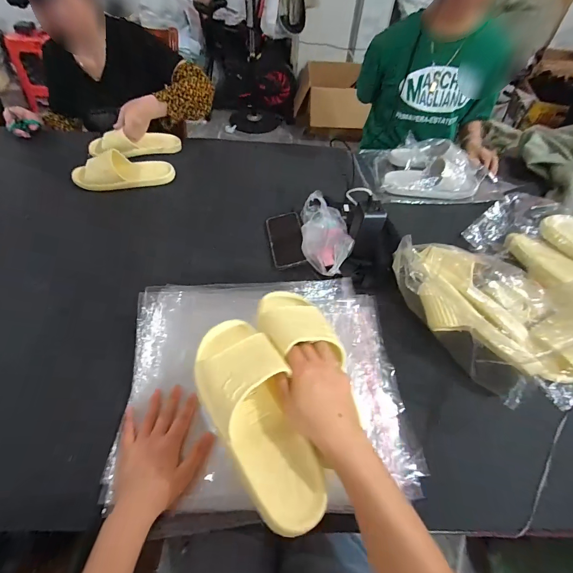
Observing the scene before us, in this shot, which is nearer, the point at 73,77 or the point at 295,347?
the point at 295,347

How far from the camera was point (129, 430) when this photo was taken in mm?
430

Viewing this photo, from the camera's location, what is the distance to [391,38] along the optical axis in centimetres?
99.2

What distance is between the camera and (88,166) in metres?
0.800

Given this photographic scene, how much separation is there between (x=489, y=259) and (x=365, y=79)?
90.1 centimetres

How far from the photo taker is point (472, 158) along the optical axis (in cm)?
94.5

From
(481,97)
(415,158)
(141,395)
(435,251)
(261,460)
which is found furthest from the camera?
(481,97)

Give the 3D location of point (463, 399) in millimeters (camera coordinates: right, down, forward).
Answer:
(291, 186, 508)

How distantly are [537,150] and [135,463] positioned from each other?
1.325 m

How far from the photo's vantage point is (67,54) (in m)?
1.046

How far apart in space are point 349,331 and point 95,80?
1.214 metres

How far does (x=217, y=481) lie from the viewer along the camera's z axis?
403 mm

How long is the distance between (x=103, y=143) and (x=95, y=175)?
0.141m

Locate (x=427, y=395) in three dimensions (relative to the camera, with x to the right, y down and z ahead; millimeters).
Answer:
(247, 191, 543)

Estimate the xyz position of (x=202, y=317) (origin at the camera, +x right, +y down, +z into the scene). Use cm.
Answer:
(-13.9, 5.2, 51.2)

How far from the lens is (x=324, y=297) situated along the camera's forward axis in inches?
22.55

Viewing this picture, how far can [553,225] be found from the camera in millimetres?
654

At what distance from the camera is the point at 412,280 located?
1.604 ft

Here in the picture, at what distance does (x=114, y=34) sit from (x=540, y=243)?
129.8 cm

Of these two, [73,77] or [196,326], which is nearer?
[196,326]

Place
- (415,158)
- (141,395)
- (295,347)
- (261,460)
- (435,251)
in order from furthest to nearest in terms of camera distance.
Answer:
(415,158), (435,251), (141,395), (295,347), (261,460)

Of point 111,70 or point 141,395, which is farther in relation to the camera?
point 111,70

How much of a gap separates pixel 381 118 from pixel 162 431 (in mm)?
1204
